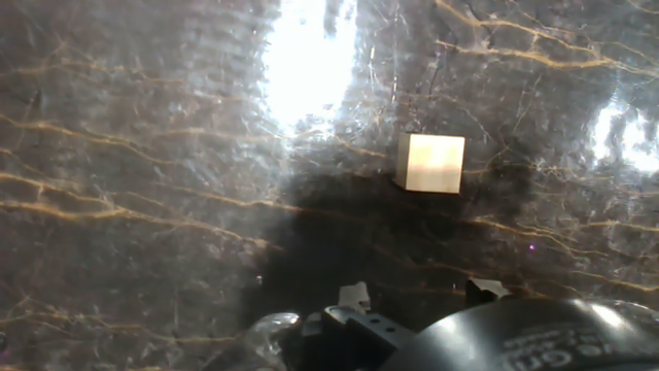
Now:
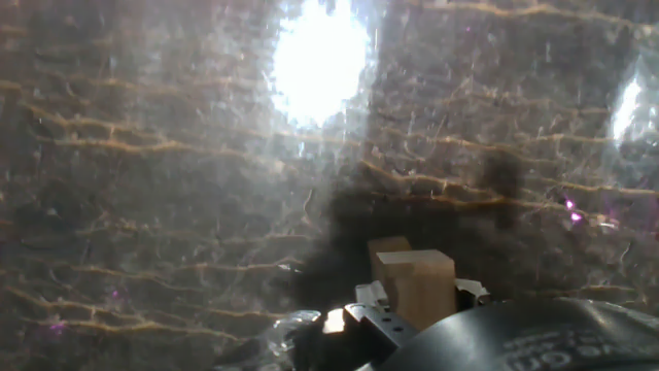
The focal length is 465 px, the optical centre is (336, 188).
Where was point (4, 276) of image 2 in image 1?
out of view
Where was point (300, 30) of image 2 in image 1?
[300, 111]
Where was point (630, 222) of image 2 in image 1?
out of view
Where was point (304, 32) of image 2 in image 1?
[305, 113]
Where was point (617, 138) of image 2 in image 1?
out of view
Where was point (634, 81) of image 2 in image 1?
out of view
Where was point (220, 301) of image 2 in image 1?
out of view
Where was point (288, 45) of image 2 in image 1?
[285, 129]
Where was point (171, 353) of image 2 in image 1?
out of view
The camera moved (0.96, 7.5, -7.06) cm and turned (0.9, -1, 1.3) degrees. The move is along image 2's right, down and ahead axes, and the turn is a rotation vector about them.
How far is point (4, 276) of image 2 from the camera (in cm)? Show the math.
Match in image 1: out of view, so can't triangulate
Depth by eye ≈ 35.1 cm
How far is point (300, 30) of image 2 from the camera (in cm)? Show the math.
Match in image 1: (300, 111)
Lens distortion: small
With the camera's turn undone = (300, 111) rotated by (-0.9, 1, -1.3) degrees = (307, 119)
Shift in y = 119 − 30 = 89 px
Pixels from centre = 119 − 188 = -69 px
Depth = (focal length × move down − pixels from centre × move ahead) ÷ shift = (465 × 7.5 − (-69) × (-7.06)) ÷ 89 = (3487.5 − 487.14) ÷ 89 = 3000.36 ÷ 89 = 33.7 cm
